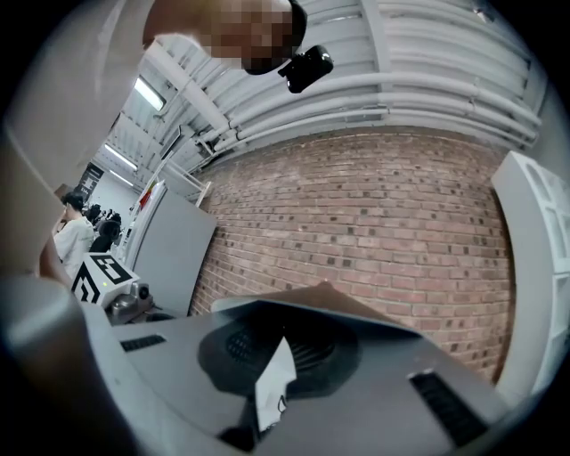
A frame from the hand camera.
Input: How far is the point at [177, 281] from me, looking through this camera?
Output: About 31.5 in.
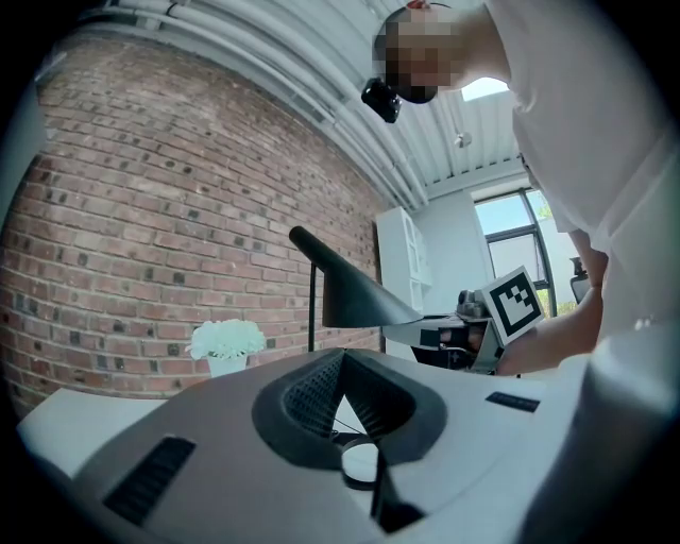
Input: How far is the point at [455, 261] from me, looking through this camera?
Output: About 76.6 in.
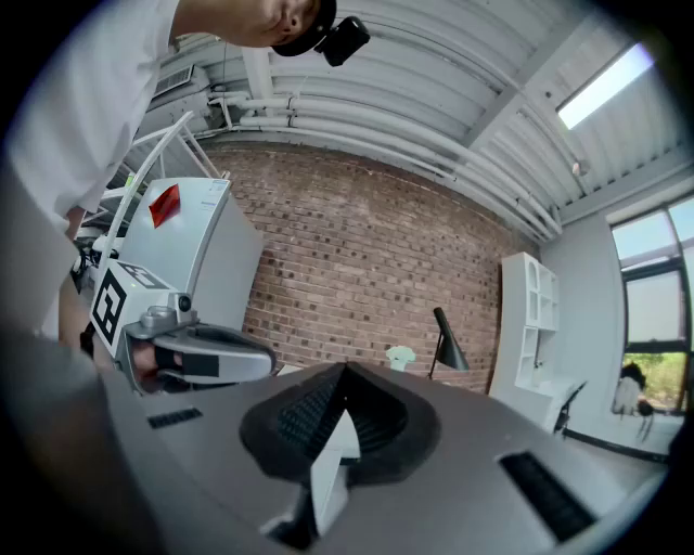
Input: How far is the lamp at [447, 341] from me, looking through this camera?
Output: About 24.3 in.
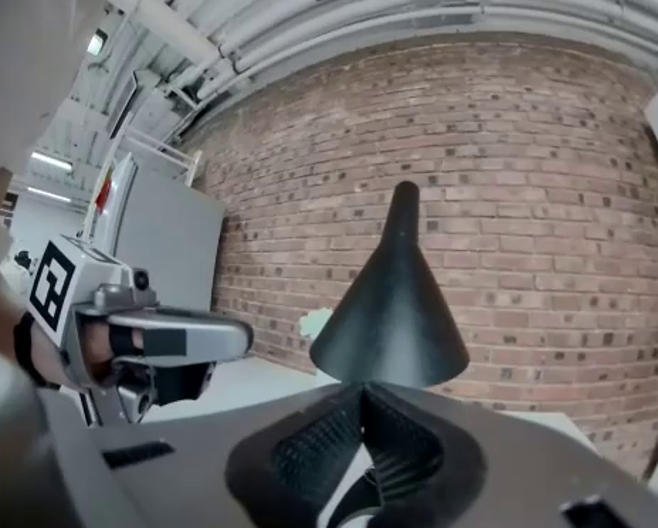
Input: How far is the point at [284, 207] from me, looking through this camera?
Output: About 39.6 in.
